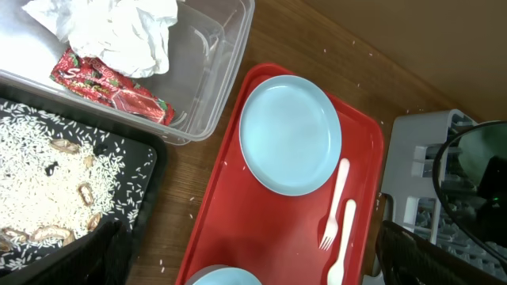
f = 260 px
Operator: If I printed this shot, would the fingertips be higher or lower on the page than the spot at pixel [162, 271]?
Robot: higher
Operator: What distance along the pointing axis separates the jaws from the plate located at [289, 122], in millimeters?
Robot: 312 mm
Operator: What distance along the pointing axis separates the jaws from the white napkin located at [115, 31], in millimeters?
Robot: 236 mm
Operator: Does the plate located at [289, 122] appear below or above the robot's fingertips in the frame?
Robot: above
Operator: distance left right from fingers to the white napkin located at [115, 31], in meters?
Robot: left: 0.15 m
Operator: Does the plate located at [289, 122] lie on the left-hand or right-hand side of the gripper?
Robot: right
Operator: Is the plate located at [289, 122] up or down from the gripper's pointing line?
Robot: down
